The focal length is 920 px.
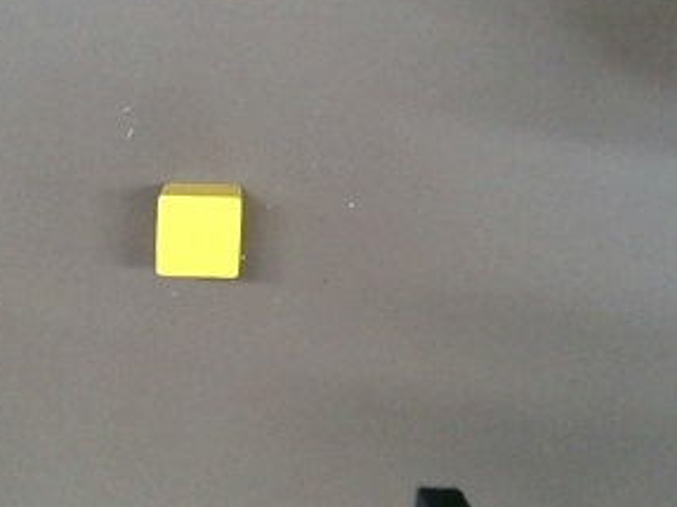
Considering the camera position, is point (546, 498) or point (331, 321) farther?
point (546, 498)

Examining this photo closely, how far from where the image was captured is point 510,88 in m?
0.580

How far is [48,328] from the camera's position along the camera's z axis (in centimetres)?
58.2

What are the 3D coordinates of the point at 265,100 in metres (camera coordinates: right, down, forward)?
(-0.046, -0.096, 0.564)

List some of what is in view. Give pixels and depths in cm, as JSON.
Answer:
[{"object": "block", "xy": [199, 229], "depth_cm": 53.1}]

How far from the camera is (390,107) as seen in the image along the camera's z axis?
0.574 m

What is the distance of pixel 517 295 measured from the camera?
2.004 feet

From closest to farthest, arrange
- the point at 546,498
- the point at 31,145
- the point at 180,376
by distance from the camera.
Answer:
the point at 31,145
the point at 180,376
the point at 546,498

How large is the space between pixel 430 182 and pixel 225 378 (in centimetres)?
18.3

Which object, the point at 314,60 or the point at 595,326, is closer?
the point at 314,60

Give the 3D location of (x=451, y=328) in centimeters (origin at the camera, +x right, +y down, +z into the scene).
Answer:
(7.1, 4.8, 61.1)

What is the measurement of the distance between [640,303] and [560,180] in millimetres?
97

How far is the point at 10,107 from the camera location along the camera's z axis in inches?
21.54

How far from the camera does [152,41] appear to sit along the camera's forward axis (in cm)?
54.8

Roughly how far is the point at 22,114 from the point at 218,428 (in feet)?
0.791

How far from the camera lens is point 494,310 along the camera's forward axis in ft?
2.005

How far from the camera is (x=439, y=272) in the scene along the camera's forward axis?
60.2cm

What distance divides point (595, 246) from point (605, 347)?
0.068 meters
